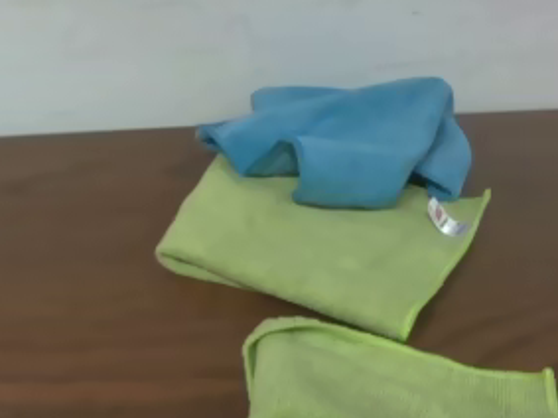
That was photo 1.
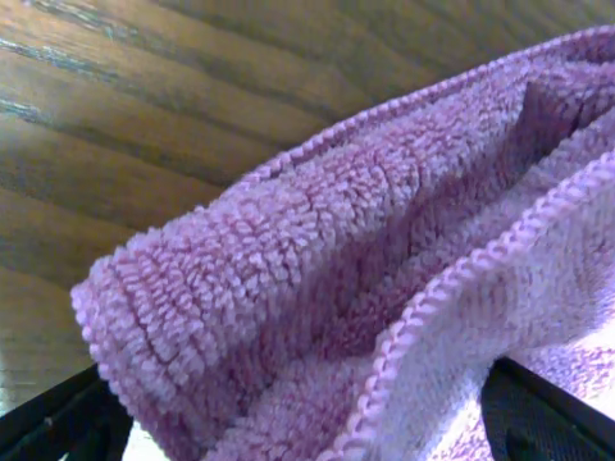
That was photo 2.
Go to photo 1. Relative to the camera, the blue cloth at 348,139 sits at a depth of 484mm.
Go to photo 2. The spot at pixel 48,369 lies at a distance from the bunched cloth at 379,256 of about 76mm.
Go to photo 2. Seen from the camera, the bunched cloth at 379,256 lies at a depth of 85mm.
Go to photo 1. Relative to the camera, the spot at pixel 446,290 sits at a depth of 405mm.
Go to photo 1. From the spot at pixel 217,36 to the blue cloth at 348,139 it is 186mm.
